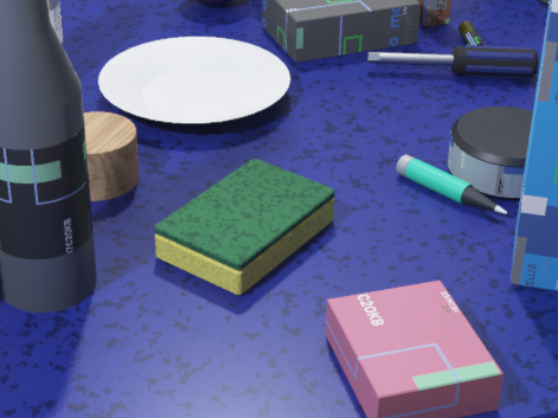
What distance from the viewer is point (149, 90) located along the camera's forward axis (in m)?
0.934

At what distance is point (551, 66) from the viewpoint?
0.642 metres

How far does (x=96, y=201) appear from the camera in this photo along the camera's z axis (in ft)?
2.627

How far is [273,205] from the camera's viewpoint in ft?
2.472

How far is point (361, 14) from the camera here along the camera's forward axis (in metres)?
0.990

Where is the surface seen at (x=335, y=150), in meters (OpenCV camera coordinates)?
(0.043, -0.044, 0.865)

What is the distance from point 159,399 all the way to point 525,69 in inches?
18.88

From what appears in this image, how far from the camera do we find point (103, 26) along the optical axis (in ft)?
3.437

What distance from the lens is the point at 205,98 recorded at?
36.36 inches

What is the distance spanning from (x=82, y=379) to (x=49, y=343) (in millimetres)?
39

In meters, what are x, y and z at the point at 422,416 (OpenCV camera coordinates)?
(0.077, 0.111, 0.617)

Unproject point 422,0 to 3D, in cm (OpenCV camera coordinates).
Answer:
(13.4, -19.4, 105.0)

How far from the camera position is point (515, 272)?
0.723m

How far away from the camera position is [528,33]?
105.2 centimetres
